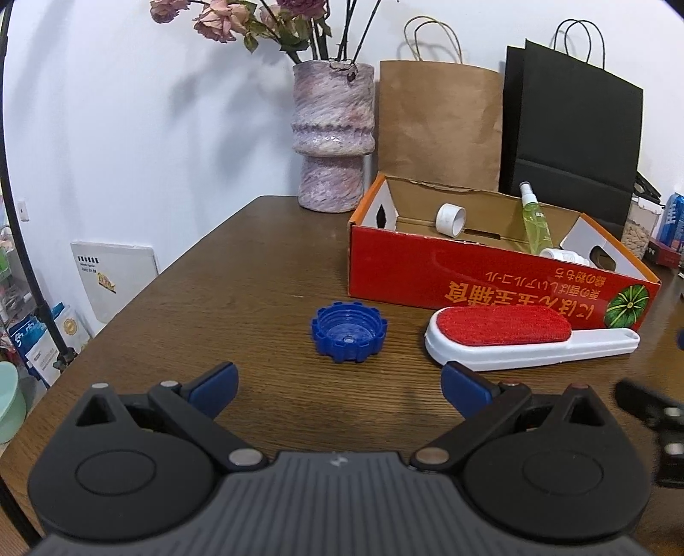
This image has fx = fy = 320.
viewer distance to the wooden table at pixel x=213, y=273:
32.6 centimeters
pixel x=375, y=60 depth value:
45.7 centimeters
farther item, pixel x=564, y=352 vs pixel x=246, y=40:
pixel x=246, y=40
